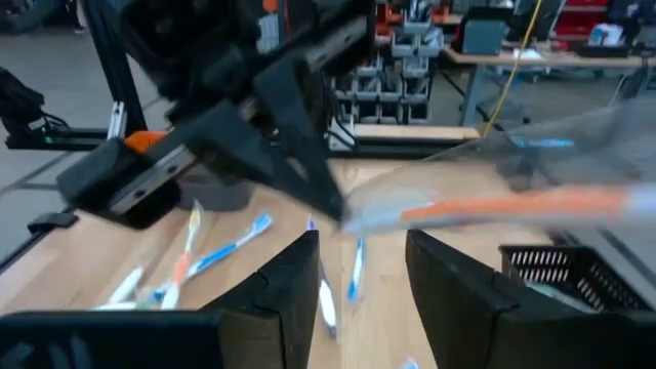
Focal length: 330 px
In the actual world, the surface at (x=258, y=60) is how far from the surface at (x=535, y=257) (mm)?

376

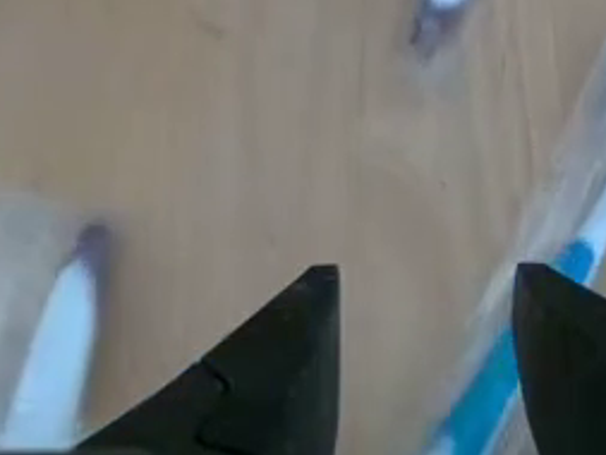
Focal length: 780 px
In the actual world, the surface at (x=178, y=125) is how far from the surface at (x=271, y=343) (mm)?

103

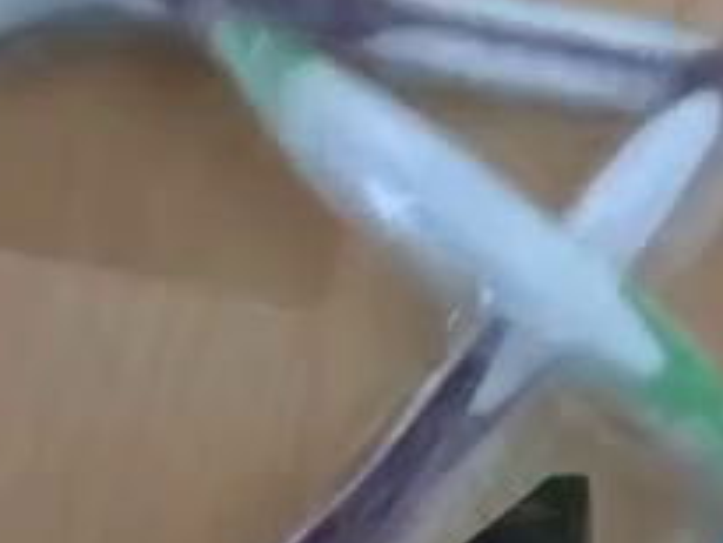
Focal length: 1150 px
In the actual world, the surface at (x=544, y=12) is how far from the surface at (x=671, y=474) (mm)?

75

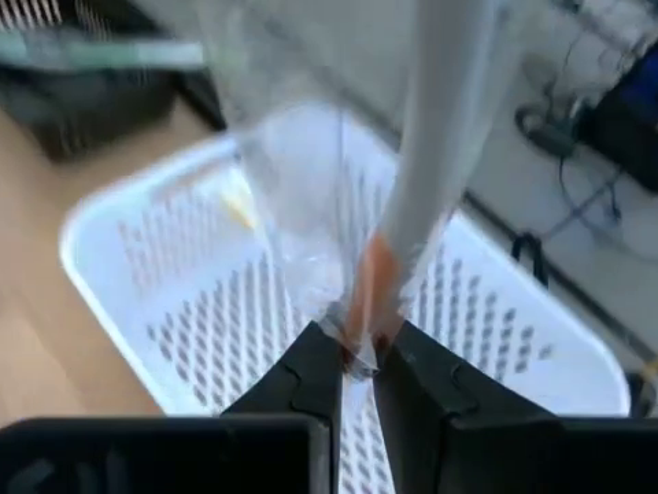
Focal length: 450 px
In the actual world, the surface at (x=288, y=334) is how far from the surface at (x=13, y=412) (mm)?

134

